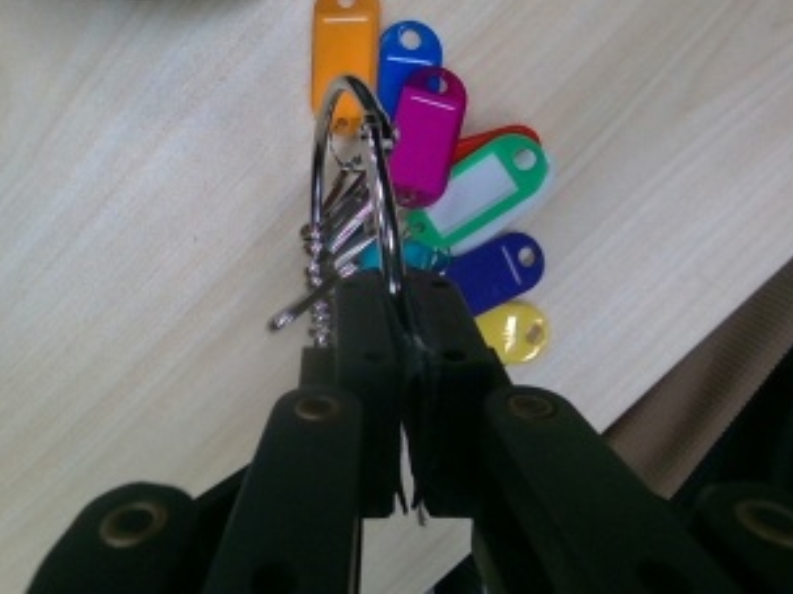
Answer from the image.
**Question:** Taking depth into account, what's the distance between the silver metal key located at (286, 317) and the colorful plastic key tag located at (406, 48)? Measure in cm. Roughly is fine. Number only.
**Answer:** 10

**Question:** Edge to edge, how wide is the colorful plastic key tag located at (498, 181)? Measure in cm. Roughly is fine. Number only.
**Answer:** 3

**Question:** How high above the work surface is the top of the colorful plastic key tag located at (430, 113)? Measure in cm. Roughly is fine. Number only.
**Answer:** 2

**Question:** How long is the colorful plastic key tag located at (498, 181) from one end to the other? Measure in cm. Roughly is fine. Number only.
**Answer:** 5

